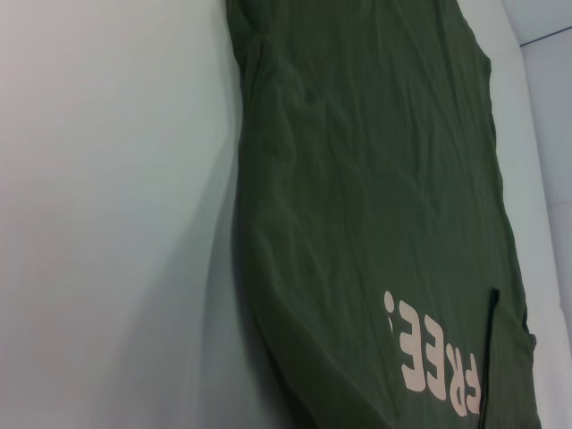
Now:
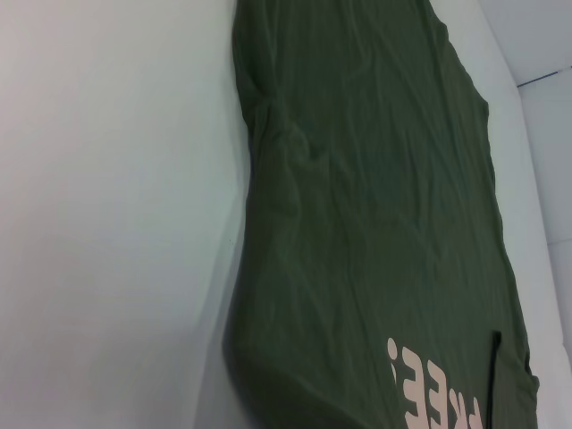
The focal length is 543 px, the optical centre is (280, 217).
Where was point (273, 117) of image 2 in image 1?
[267, 54]
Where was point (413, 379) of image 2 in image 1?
[409, 332]
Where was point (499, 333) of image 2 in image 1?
[497, 291]
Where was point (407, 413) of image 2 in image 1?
[404, 365]
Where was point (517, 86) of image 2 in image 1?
[520, 45]
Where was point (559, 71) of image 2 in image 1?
[562, 30]
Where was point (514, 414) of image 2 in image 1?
[510, 371]
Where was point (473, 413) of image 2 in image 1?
[469, 368]
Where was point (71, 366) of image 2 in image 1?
[48, 303]
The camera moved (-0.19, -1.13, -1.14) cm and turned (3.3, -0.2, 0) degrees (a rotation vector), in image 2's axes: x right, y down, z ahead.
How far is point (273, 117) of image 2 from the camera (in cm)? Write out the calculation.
In image 1: (267, 54)
Lens distortion: small
Corrected for the turn = (267, 54) rotated by (-3.3, 0.2, 0) degrees = (269, 88)
Shift in y = 88 - 117 = -29 px
Pixels from centre = 88 - 217 = -129 px
Depth = (focal length · move down - pixels from centre · move ahead) / shift = (543 · (-1.13) - (-129) · (-1.14)) / (-29) = (-613.59 - 147.06) / (-29) = -760.65 / (-29) = 26.2 cm
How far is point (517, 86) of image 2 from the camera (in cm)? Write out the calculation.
In image 1: (520, 45)
Lens distortion: small
Corrected for the turn = (520, 45) rotated by (-3.3, 0.2, 0) degrees = (518, 79)
Shift in y = 79 - 86 = -7 px, too small to triangulate
Estimated depth ≈ 116.9 cm
